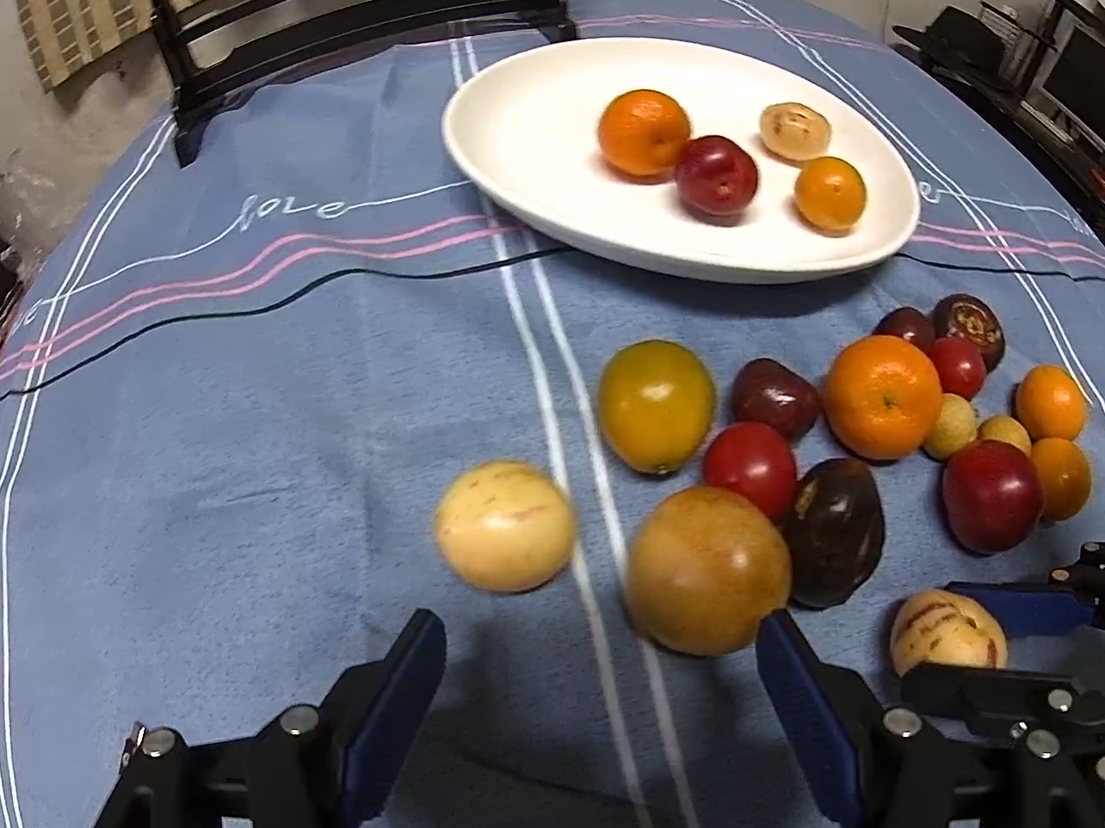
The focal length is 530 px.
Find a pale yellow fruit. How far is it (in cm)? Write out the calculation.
Pixel: (505, 523)
Edges: (468, 471), (542, 583)
Apparent size = sqrt((542 - 468)^2 + (583 - 471)^2) = 134 px
Physical size ≈ 3.6 cm
Distance from the camera = focal length * physical size / apparent size = 530 * 3.6 / 134 = 14.2 cm
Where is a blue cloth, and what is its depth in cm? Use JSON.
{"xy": [190, 530], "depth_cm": 15.1}
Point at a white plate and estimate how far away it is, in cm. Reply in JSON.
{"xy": [520, 126], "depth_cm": 24.6}
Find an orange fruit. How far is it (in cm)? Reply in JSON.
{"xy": [883, 395], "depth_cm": 15.7}
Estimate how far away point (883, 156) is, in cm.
23.8
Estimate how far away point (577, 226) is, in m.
0.176
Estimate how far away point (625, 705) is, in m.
0.140
